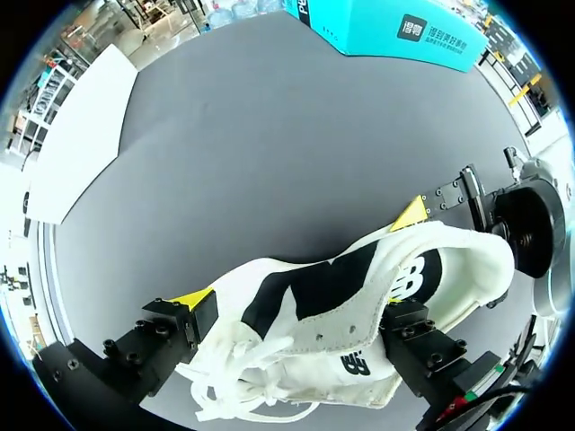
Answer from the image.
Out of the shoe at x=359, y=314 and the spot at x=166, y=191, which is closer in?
The shoe at x=359, y=314.

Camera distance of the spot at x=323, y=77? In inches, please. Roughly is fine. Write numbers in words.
Eight inches.

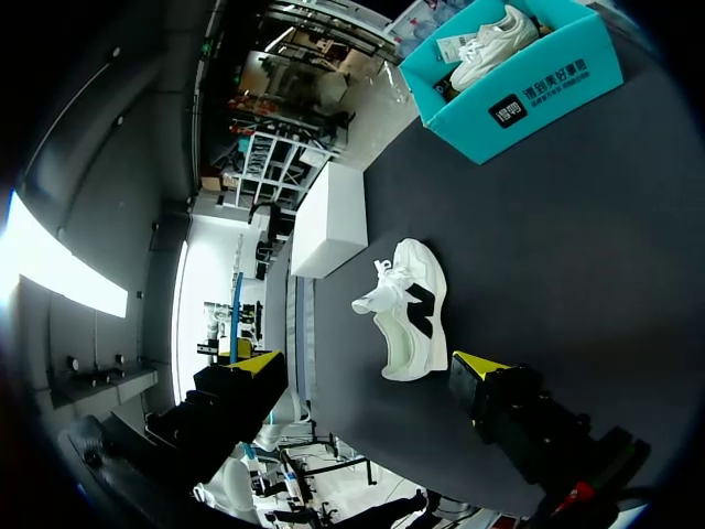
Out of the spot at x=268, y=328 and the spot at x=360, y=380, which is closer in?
The spot at x=360, y=380.

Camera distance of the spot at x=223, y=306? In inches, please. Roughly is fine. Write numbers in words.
Fifty-nine inches.

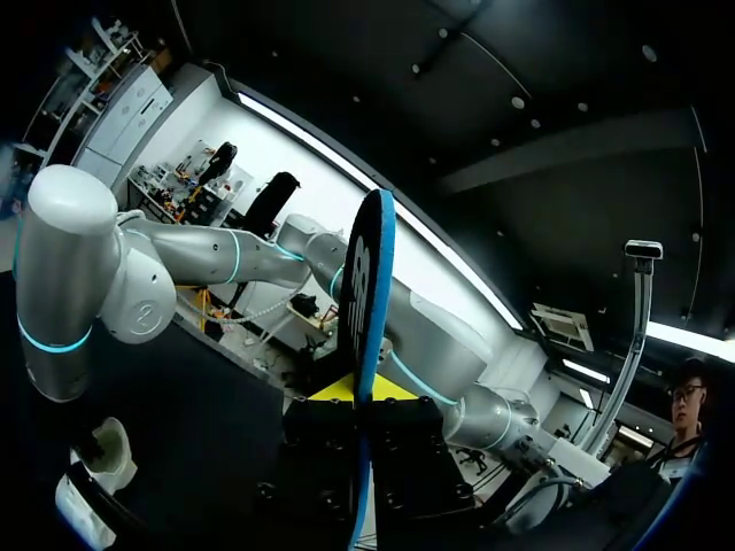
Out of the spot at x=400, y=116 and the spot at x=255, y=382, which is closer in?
The spot at x=255, y=382.

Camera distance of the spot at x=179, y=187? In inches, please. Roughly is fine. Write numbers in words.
Ninety-five inches.

